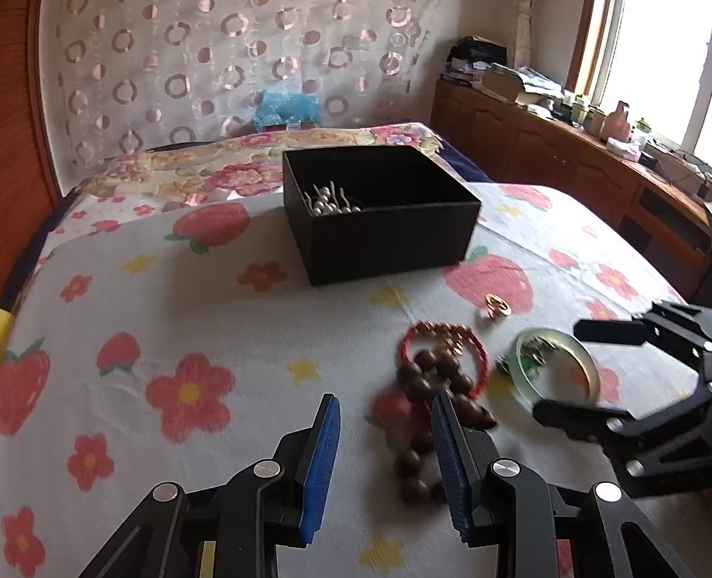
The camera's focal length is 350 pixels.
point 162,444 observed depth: 14.3 cm
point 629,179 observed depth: 95.6 cm
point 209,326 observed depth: 20.5 cm
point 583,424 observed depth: 12.8 cm
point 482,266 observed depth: 27.0 cm
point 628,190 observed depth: 96.8 cm
